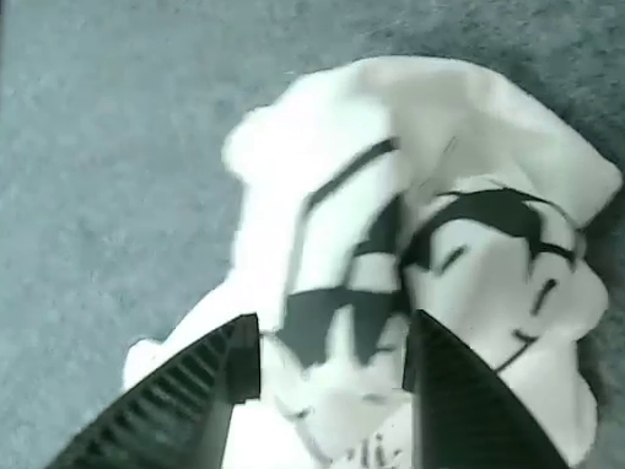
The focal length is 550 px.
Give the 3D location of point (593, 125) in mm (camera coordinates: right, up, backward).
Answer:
(95, 37, -193)

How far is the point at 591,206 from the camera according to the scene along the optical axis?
180mm

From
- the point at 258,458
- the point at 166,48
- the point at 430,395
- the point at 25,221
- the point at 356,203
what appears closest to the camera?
the point at 430,395

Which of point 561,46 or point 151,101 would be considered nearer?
point 561,46

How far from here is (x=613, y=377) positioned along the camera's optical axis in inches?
7.36

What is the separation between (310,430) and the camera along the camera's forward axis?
0.163 meters

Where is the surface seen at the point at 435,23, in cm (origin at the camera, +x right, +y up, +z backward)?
(4.8, 8.3, -22.1)

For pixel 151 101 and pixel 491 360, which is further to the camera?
pixel 151 101

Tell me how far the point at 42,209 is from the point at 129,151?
0.077 m

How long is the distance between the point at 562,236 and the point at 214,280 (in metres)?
0.162

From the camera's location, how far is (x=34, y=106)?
0.335 metres

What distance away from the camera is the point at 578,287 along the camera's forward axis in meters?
0.162

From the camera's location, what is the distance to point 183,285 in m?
0.275

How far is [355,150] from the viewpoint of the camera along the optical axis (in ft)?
0.469

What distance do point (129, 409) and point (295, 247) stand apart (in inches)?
2.67

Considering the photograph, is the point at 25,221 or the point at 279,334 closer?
the point at 279,334

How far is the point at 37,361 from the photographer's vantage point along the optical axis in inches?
12.75

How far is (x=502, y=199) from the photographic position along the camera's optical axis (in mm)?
150

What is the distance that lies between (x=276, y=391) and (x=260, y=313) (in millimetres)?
25

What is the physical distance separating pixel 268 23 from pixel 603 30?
0.139 meters

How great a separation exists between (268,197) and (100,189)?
0.571ft

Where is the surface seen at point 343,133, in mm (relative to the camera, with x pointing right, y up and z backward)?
(8, 27, -148)

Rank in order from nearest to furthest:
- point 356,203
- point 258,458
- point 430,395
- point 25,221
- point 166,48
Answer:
point 430,395 < point 356,203 < point 258,458 < point 166,48 < point 25,221
